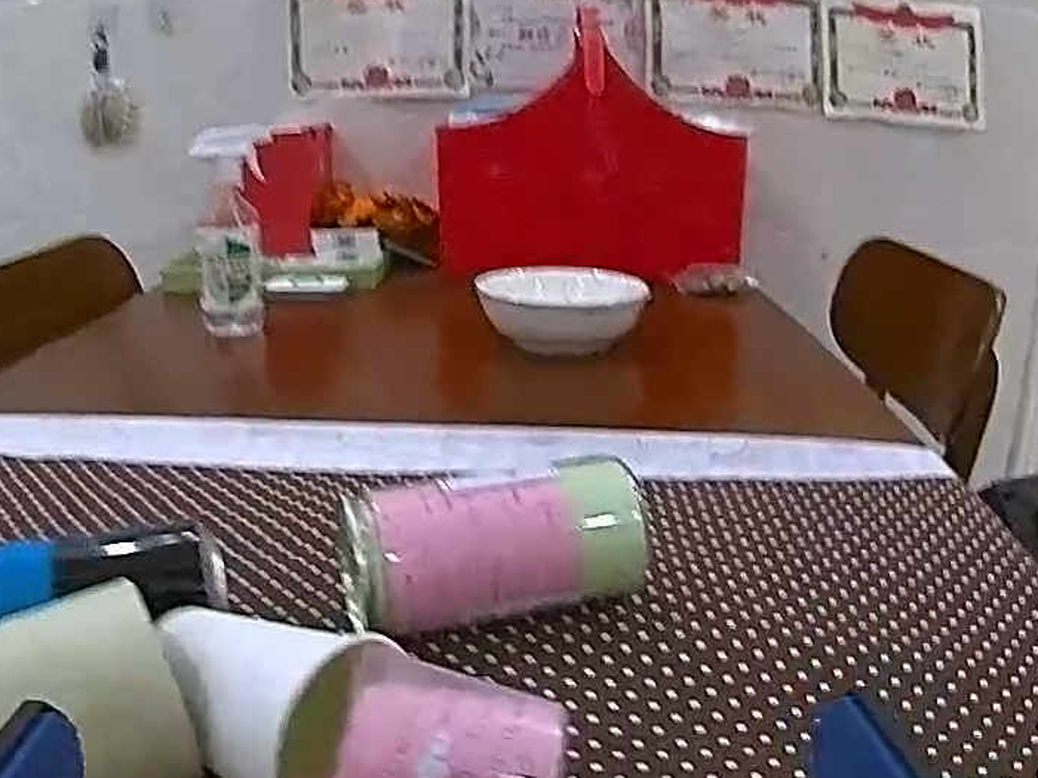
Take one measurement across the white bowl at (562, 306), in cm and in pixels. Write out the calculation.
Physical size: about 14.9 cm
Edges: (484, 311), (642, 311)
Size in pixels = 642 - 484 = 158 px
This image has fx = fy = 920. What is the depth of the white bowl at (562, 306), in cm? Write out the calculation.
Distance from the camera = focal length * physical size / size in pixels = 920 * 14.9 / 158 = 86.8 cm
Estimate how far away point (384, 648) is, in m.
0.30
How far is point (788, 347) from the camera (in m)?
0.88
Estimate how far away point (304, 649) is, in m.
0.29
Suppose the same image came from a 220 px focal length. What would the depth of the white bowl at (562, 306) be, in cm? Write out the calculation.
Distance from the camera = focal length * physical size / size in pixels = 220 * 14.9 / 158 = 20.7 cm
